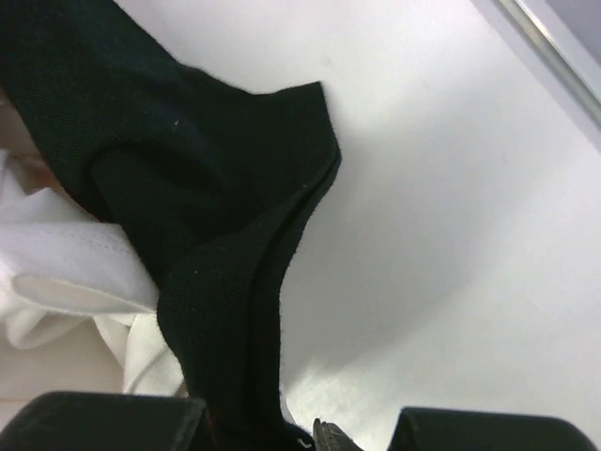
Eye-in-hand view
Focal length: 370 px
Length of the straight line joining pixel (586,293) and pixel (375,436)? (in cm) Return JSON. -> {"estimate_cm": 12.6}
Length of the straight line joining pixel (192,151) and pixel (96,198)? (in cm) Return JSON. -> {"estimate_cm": 4.9}
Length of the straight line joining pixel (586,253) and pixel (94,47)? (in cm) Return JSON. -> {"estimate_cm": 24.6}
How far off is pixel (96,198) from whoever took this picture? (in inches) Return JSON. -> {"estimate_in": 6.7}
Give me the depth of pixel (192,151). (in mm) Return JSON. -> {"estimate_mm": 175}
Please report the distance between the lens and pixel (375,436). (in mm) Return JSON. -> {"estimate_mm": 193}
